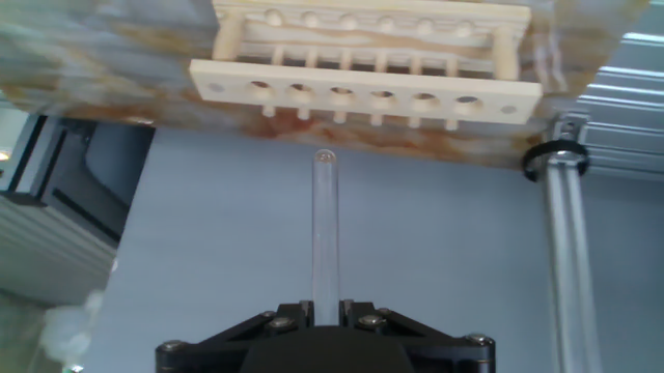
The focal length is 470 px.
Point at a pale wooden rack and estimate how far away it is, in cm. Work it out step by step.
Location: (413, 34)
Edges: (212, 54), (519, 69)
Span in the image = sqrt((519 - 212)^2 + (69 - 54)^2) = 307 px
Physical span: about 22.0 cm
Depth = focal length * physical span / span in the image = 470 * 22.0 / 307 = 33.7 cm
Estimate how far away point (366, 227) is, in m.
0.695
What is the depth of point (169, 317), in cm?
63.1
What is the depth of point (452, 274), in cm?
67.2
